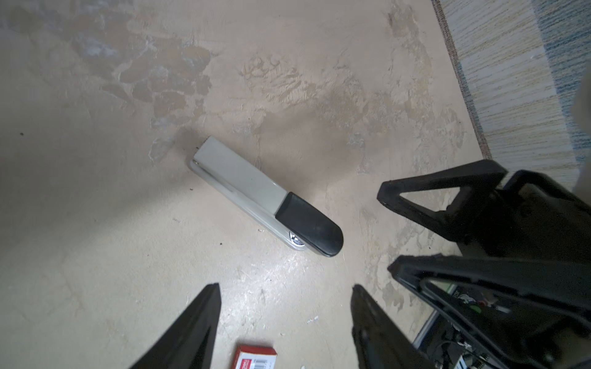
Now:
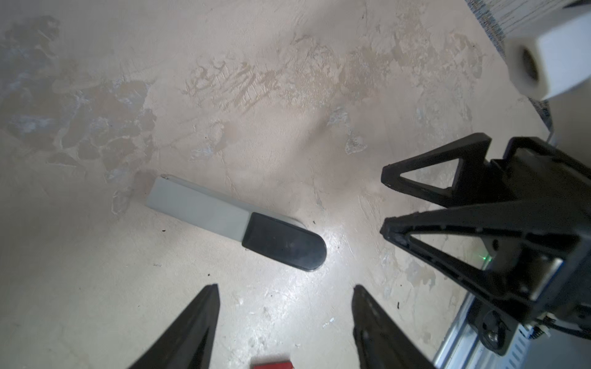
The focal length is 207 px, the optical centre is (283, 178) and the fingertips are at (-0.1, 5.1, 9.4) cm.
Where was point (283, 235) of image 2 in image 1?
[313, 218]
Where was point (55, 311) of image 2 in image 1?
[63, 236]
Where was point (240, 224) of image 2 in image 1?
[277, 199]
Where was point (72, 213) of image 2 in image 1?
[110, 144]
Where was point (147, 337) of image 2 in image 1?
[148, 290]
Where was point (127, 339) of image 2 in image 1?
[127, 285]
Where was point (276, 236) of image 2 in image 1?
[306, 216]
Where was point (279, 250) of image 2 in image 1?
[307, 229]
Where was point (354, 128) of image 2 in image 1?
[366, 154]
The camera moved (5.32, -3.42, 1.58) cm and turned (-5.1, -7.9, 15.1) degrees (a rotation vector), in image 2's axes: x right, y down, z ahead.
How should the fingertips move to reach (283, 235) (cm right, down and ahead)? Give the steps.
In image 1: (313, 218)
Lens distortion: small
Without the rotation = (313, 218) rotated by (5.1, 7.9, -15.1) degrees = (349, 187)
Parallax in x = 349 - 283 = 66 px
Pixels from centre = 349 - 283 = 66 px
Depth = (focal length * move right - pixels from centre * move ahead) / parallax = (207 * 5.32 - 66 * 1.58) / 66 = (1101.24 - 104.28) / 66 = 996.96 / 66 = 15.1 cm
Right of the camera ~ 0.0 cm
Down from the camera ~ 3.9 cm
From the fingertips = (right, down, depth) - fingertips = (0.0, 3.9, 15.1) - (-0.1, 5.1, 9.4) = (0.1, -1.2, 5.7) cm
Between the fingers? no
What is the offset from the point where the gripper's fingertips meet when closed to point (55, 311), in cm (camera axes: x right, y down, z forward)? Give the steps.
In image 1: (63, 236)
Lens distortion: small
Without the rotation = (63, 236) rotated by (5.1, 7.9, -15.1) degrees = (137, 255)
Parallax in x = 137 - 55 = 82 px
Pixels from centre = 137 - 283 = -146 px
Depth = (focal length * move right - pixels from centre * move ahead) / parallax = (207 * 5.32 - (-146) * 1.58) / 82 = (1101.24 - (-230.68)) / 82 = 1331.92 / 82 = 16.2 cm
Right of the camera ~ -17.9 cm
Down from the camera ~ 9.8 cm
From the fingertips = (right, down, depth) - fingertips = (-17.9, 9.8, 16.2) - (-0.1, 5.1, 9.4) = (-17.8, 4.7, 6.8) cm
Between the fingers? no
